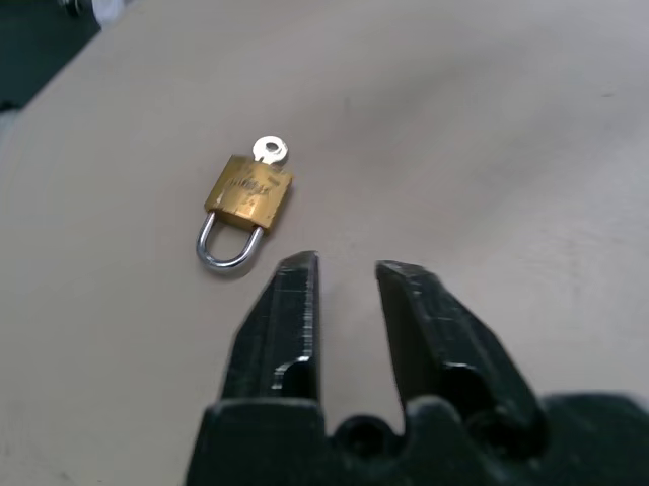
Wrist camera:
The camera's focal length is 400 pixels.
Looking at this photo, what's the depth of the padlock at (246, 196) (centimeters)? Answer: I'd estimate 12.9 cm.
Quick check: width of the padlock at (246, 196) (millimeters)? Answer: I'd estimate 24 mm.
